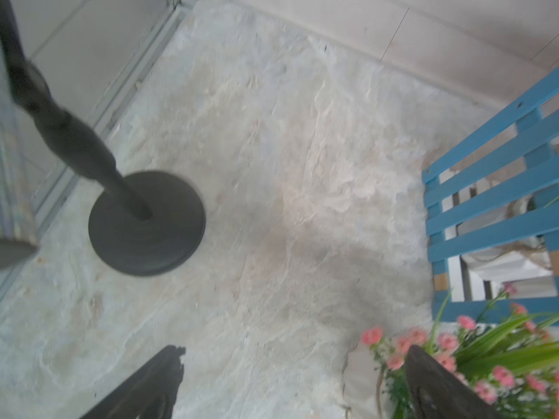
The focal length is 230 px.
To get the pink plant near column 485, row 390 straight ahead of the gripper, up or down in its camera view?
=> down
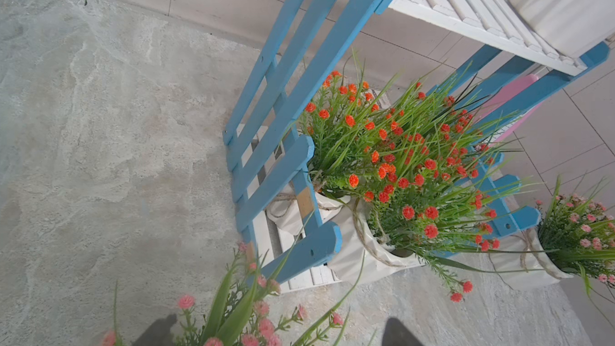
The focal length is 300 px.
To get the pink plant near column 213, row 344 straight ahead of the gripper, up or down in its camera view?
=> down
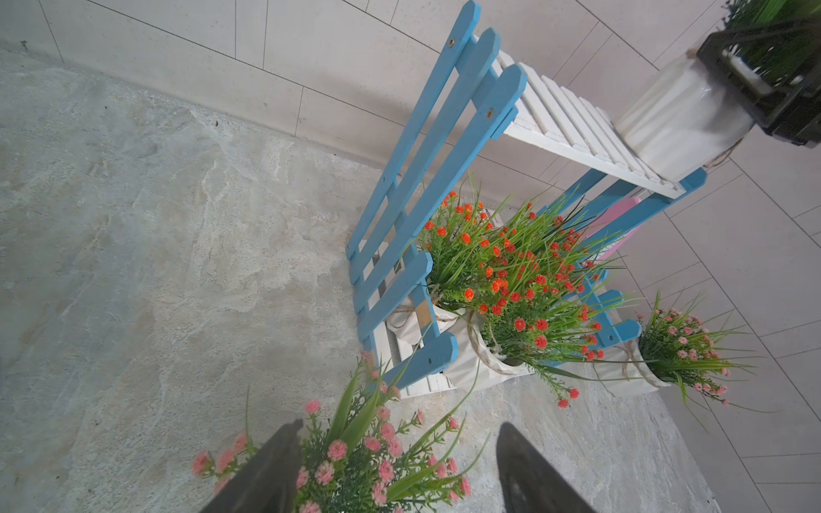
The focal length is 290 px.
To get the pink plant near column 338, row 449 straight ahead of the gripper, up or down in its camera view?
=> down
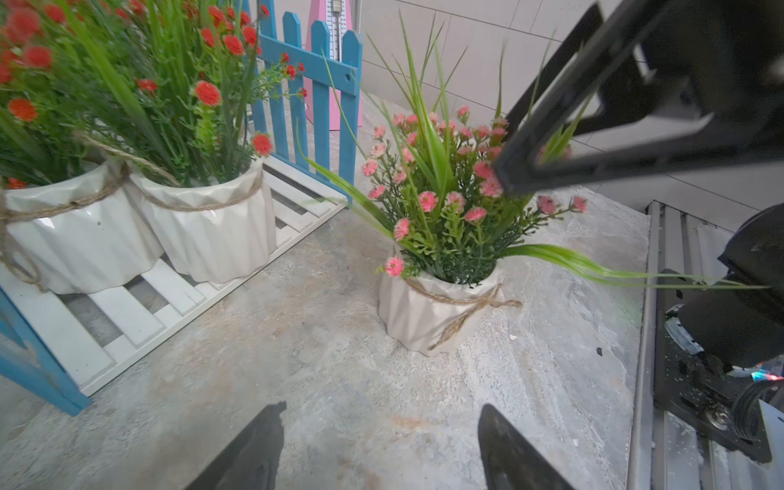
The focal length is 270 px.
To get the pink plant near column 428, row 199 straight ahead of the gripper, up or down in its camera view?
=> up
